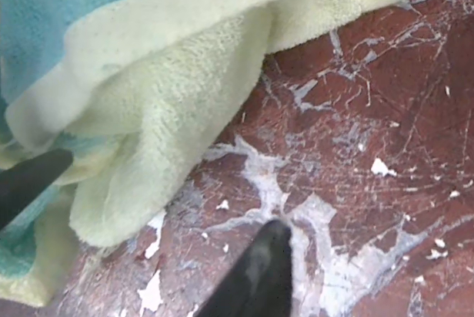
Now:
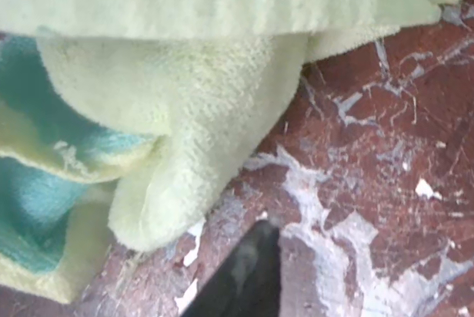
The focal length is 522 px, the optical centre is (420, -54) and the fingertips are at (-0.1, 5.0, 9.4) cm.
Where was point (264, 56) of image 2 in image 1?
[233, 40]
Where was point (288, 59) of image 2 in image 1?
[253, 49]
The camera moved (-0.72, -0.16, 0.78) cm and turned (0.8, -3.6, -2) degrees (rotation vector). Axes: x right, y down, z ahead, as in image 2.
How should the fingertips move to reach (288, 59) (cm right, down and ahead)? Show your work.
In image 1: (253, 49)
Lens distortion: small
Without the rotation = (253, 49) rotated by (-0.8, 3.6, 2) degrees = (285, 49)
Parallax in y = 49 - 59 = -10 px
Pixels from centre = 49 - (-54) = 103 px
Depth = (focal length × move down - pixels from centre × move ahead) / parallax = (522 × (-0.16) - 103 × 0.78) / (-10) = (-83.52 - 80.34) / (-10) = -163.86 / (-10) = 16.4 cm
Right of the camera ≈ -4.1 cm
Down from the camera ≈ 3.3 cm
From the fingertips = (right, down, depth) - fingertips = (-4.1, 3.3, 16.4) - (-0.1, 5.0, 9.4) = (-4.0, -1.7, 7.0) cm
Between the fingers? no
